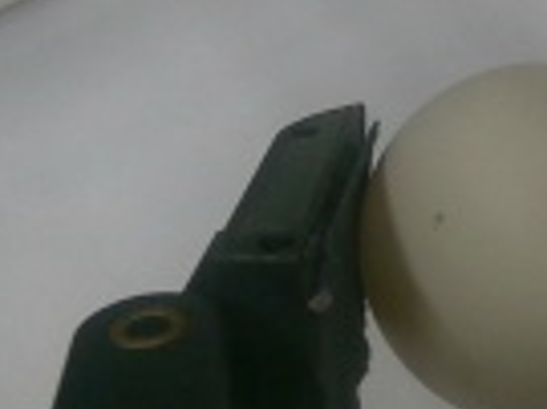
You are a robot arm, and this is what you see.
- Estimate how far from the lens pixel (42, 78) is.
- around 28.7 centimeters
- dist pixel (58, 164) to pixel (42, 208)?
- around 1.4 centimeters
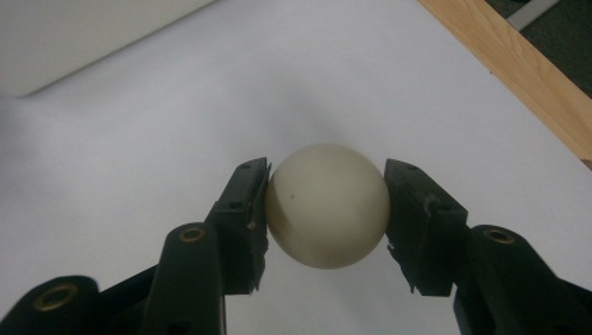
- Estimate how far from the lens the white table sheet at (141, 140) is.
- around 24.2 centimeters
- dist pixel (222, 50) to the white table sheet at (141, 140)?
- around 10.6 centimeters
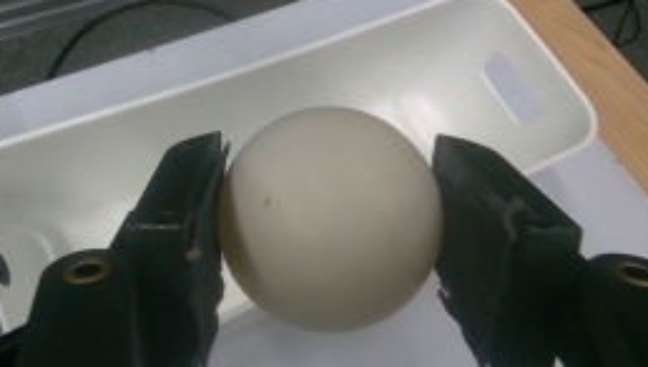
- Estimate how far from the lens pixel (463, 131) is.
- around 34.6 centimeters
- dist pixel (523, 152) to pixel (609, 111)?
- around 16.9 centimeters
